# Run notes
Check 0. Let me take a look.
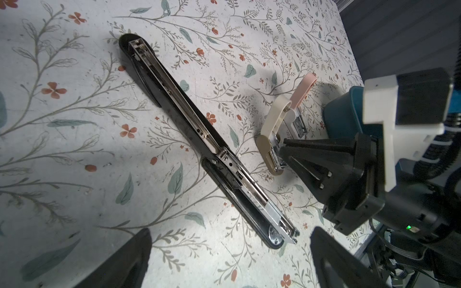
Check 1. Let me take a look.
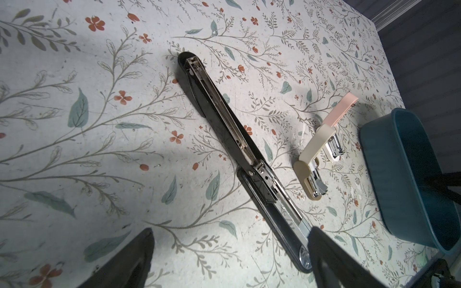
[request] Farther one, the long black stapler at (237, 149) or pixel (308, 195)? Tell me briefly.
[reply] That's pixel (308, 195).
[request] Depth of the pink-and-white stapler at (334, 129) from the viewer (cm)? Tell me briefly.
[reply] Close to 19.6 cm.
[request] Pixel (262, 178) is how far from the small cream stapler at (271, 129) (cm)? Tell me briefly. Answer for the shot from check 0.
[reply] Roughly 6.8 cm.
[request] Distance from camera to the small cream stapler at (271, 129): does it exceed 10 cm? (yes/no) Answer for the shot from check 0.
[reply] Yes
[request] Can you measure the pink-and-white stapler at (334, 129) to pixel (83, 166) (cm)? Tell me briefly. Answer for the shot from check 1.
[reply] It comes to 25.9 cm.
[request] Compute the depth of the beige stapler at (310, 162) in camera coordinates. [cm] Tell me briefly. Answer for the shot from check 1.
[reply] Somewhere near 22.6 cm.
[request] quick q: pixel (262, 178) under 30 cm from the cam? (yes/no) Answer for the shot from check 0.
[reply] Yes
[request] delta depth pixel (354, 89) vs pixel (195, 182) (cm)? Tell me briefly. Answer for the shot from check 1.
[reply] About 23.0 cm further away.
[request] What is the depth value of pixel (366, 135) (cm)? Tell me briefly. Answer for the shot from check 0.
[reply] The depth is 19.3 cm.
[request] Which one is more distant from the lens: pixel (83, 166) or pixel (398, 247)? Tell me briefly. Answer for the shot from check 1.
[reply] Pixel (398, 247) sits farther back.
